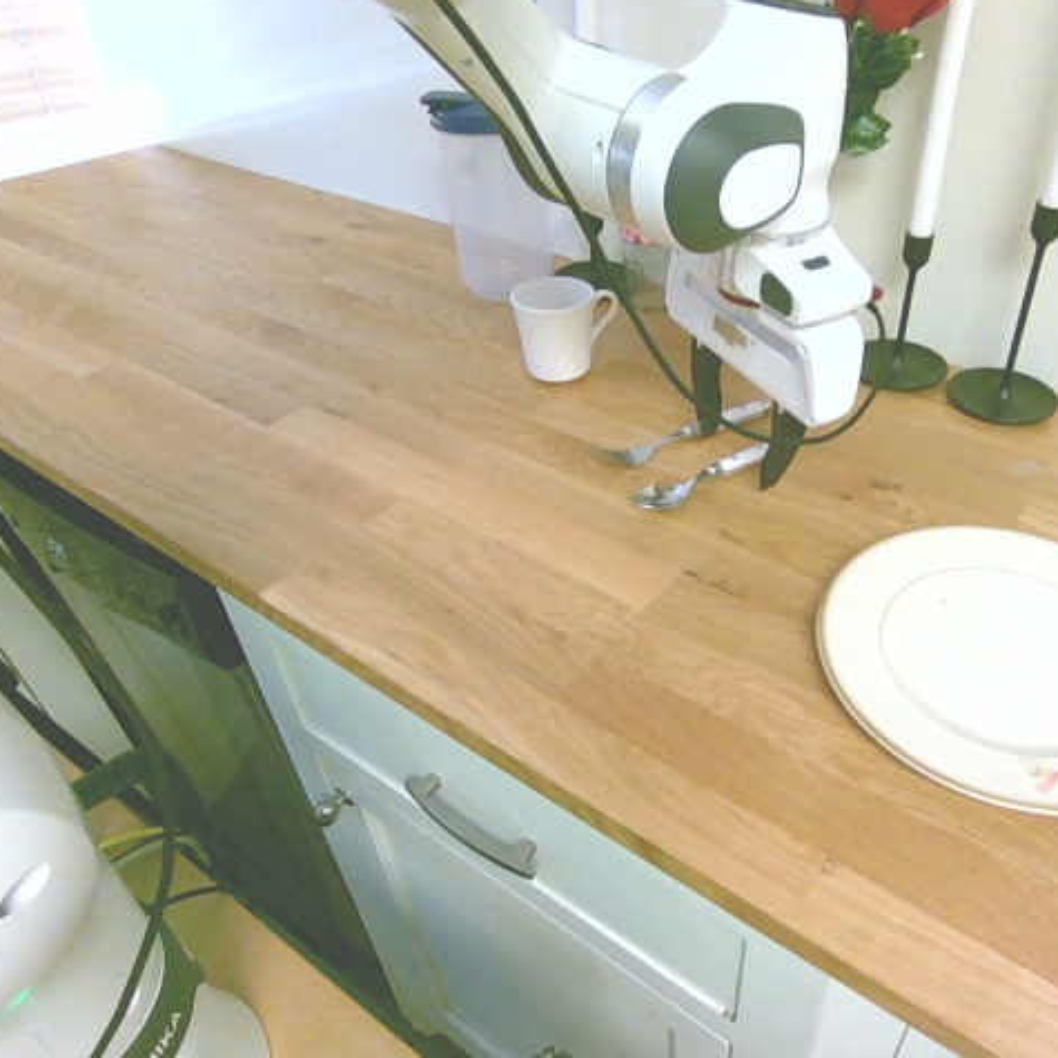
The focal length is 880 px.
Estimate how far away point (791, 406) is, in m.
0.638
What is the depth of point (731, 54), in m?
0.488
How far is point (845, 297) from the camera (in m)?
0.572
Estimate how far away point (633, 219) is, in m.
0.515
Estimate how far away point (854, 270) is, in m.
0.585
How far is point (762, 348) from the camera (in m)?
0.638
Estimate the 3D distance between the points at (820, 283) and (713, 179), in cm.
12.6
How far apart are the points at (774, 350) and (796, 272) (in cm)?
6.8
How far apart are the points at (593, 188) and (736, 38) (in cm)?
11.4
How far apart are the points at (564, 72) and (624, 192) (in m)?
0.084
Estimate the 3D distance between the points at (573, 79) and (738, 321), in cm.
20.9
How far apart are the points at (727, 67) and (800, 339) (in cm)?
17.3
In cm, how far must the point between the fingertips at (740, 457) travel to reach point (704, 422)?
4.5
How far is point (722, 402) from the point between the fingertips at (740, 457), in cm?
5.1
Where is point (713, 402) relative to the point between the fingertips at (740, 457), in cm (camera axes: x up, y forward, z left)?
4.8, 0.0, 2.3
